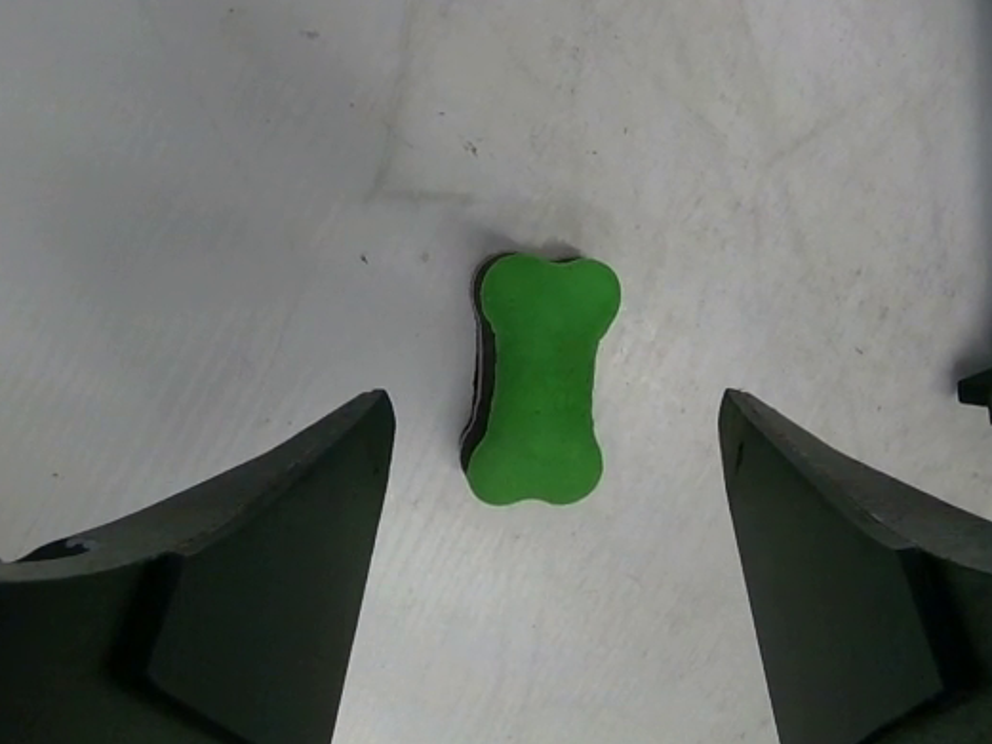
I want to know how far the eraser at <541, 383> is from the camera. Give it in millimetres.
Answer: around 208 millimetres
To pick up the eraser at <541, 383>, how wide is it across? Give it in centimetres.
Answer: around 3.4 centimetres
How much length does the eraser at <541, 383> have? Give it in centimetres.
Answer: around 6.8 centimetres
